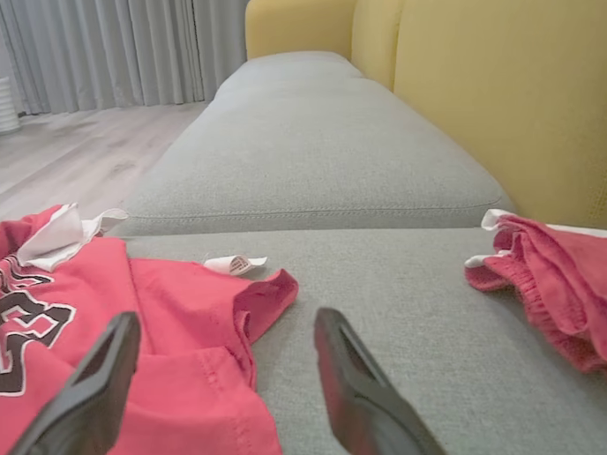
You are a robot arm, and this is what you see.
<question>Depth to pixel (x=445, y=353), please. [m]</question>
<answer>Looks like 0.252 m.</answer>
<question>What's the distance to pixel (x=567, y=172) from the camera position in m?</question>
<answer>Somewhere near 0.589 m.</answer>
<question>How far into the scene is pixel (x=370, y=381), counting from the camera in m?</question>
<answer>Depth: 0.085 m.</answer>
<question>Let me check the distance from pixel (x=27, y=404) to pixel (x=567, y=172). [m]</question>
<answer>I get 0.618 m.</answer>
<question>How far into the scene is pixel (x=27, y=404), counting from the camera in m?</question>
<answer>It's about 0.195 m away.</answer>
<question>How far back from pixel (x=310, y=41) is pixel (x=81, y=74) along the optical axis in m?</question>
<answer>0.831 m, approximately.</answer>
<question>Tell me the distance between pixel (x=454, y=351) and pixel (x=310, y=41). [m]</question>
<answer>Around 2.649 m.</answer>
